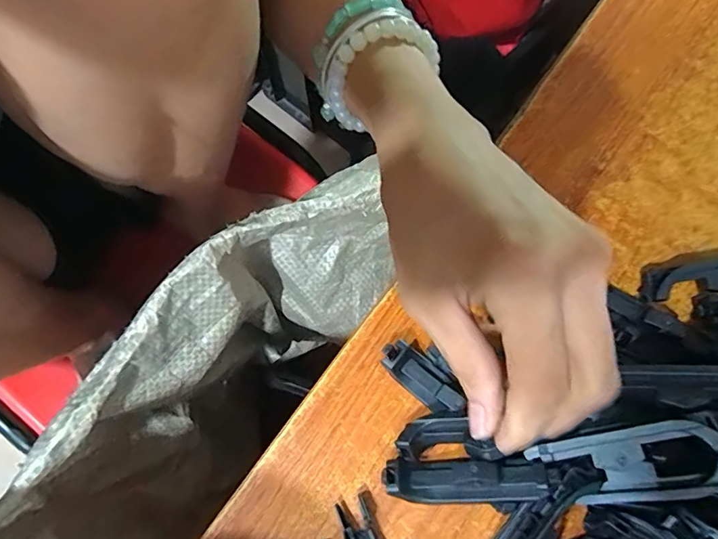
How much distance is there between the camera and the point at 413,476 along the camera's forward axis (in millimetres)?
224

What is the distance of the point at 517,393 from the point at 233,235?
0.625 feet

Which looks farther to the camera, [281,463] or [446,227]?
[281,463]

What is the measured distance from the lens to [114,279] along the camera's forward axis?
42.5 cm

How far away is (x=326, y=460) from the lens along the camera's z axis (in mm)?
235

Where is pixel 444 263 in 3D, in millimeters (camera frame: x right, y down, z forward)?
(28, -2, 159)

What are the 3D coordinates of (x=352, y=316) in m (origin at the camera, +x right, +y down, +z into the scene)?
(-0.006, 0.039, 0.404)

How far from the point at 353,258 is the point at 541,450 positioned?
21.7 centimetres

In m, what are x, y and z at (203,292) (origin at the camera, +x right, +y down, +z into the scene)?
(-0.095, 0.014, 0.296)

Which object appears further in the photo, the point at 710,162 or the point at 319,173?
the point at 319,173

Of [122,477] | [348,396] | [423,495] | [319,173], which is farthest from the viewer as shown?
[319,173]

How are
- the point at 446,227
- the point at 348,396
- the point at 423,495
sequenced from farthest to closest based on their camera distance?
the point at 348,396, the point at 423,495, the point at 446,227

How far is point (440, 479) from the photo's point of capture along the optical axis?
220 millimetres

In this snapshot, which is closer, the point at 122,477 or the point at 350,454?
the point at 350,454

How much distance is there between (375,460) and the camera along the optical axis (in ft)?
0.771

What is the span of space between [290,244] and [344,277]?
0.188ft

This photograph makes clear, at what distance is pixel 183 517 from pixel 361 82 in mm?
380

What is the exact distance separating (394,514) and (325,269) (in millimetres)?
190

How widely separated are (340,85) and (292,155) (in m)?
0.263

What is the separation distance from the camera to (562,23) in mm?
762

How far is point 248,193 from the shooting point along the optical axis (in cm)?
46.2

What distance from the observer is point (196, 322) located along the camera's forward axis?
30.7 centimetres

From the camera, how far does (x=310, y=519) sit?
228mm
